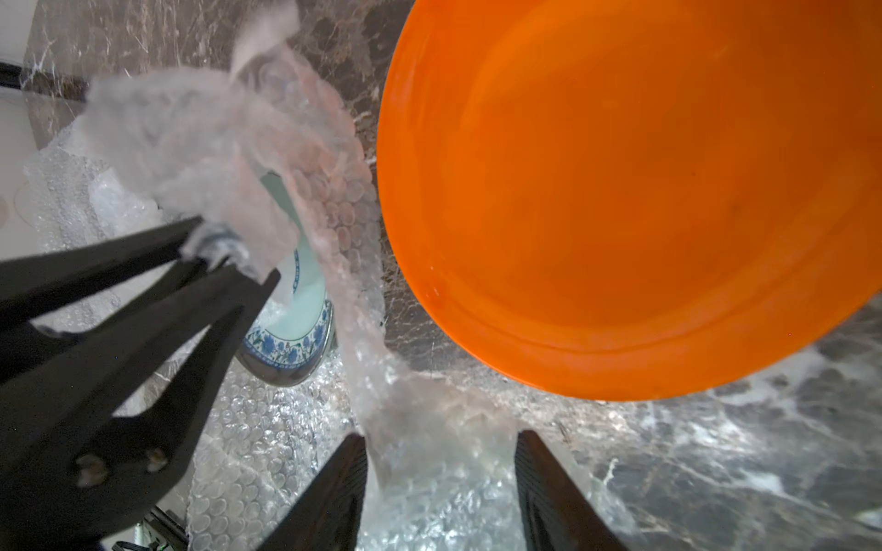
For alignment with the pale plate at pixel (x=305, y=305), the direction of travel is left.
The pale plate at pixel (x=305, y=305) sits 20.0 centimetres from the camera.
